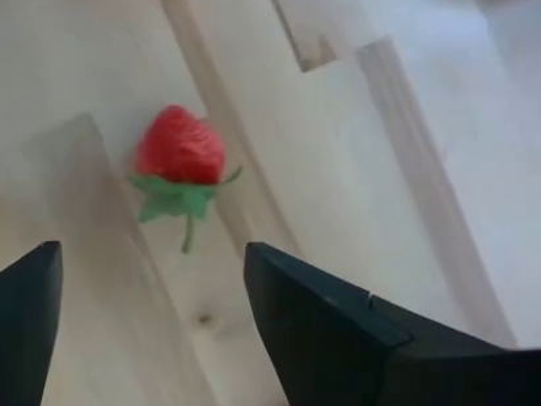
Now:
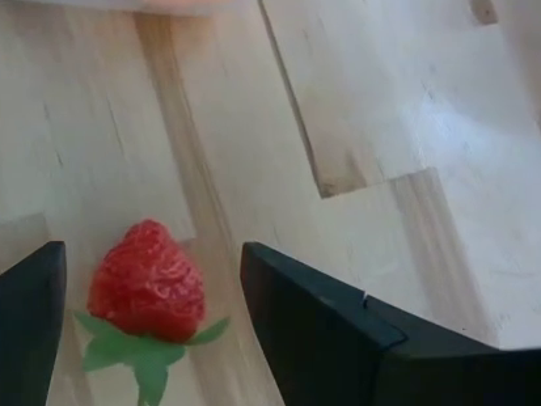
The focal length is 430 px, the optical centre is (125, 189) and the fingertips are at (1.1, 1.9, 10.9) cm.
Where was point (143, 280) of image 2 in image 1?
[177, 143]
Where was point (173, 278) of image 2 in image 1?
[199, 139]
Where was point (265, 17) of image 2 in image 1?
out of view
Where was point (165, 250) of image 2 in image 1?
[189, 121]
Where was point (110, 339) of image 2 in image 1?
[159, 190]
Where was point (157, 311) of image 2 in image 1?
[191, 162]
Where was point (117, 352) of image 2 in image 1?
[166, 198]
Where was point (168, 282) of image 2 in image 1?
[195, 142]
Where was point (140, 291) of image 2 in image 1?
[177, 150]
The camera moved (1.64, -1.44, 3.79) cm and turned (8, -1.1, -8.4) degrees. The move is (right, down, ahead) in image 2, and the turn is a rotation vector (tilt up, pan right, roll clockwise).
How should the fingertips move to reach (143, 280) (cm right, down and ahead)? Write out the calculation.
Match in image 1: (177, 143)
Lens distortion: small
Without the rotation = (177, 143) rotated by (-8, 1.1, 8.4) degrees = (187, 212)
Parallax in y = 212 − 280 = -68 px
Pixels from centre = 212 − 189 = 23 px
Depth = (focal length × move down − pixels from centre × move ahead) / parallax = (430 × (-1.44) − 23 × 3.79) / (-68) = (-619.2 − 87.17) / (-68) = -706.37 / (-68) = 10.4 cm
Right of the camera = (x − centre x) × depth / focal length = (143 − 125) × 10.4 / 430 = 0.4 cm
Down from the camera = (y − centre y) × depth / focal length = (280 − 189) × 10.4 / 430 = 2.2 cm
From the fingertips = (right, down, depth) − fingertips = (0.4, 2.2, 10.4) − (1.1, 1.9, 10.9) = (-0.7, 0.3, -0.5) cm
Is that point where the fingertips would close? yes
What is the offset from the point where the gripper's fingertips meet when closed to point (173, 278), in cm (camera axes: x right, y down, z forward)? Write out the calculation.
Match in image 1: (199, 139)
Lens distortion: small
Without the rotation = (199, 139) rotated by (-8, 1.1, 8.4) degrees = (209, 211)
Parallax in y = 211 − 278 = -67 px
Pixels from centre = 211 − 189 = 22 px
Depth = (focal length × move down − pixels from centre × move ahead) / parallax = (430 × (-1.44) − 22 × 3.79) / (-67) = (-619.2 − 83.38) / (-67) = -702.58 / (-67) = 10.5 cm
Right of the camera = (x − centre x) × depth / focal length = (173 − 125) × 10.5 / 430 = 1.2 cm
Down from the camera = (y − centre y) × depth / focal length = (278 − 189) × 10.5 / 430 = 2.2 cm
From the fingertips = (right, down, depth) − fingertips = (1.2, 2.2, 10.5) − (1.1, 1.9, 10.9) = (0.1, 0.3, -0.4) cm
Is that point where the fingertips would close? yes
